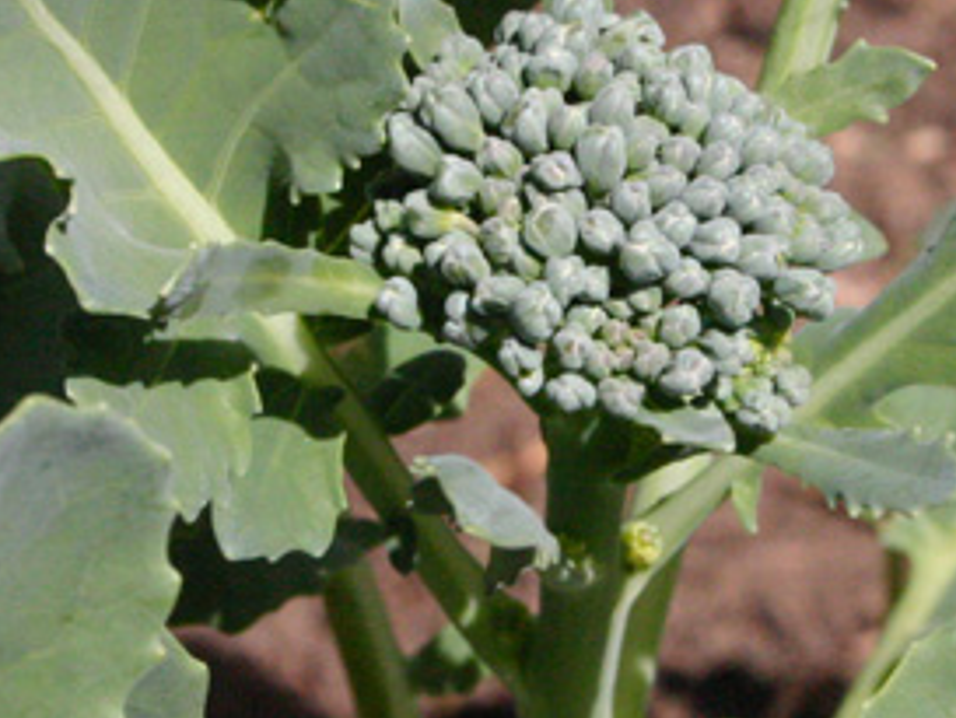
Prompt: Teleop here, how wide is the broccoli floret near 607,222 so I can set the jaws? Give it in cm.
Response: About 6.0cm, judging by the image.

